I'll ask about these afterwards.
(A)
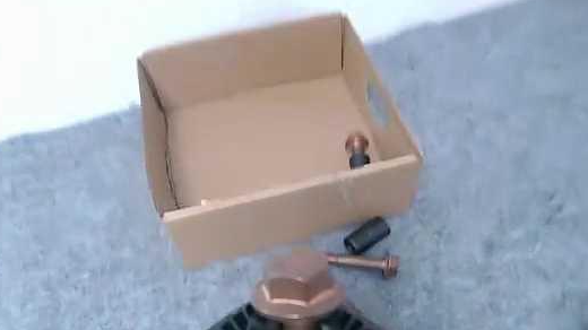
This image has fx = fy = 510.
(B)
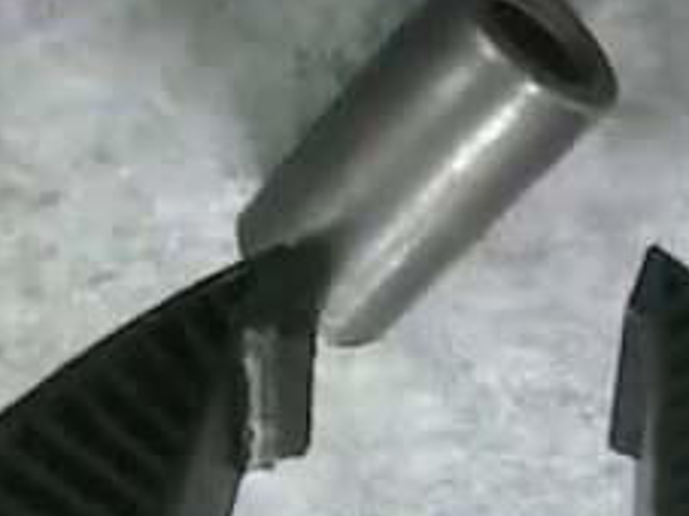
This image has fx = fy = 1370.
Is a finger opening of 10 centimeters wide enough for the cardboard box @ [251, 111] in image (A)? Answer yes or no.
no

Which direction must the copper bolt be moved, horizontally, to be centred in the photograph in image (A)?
left

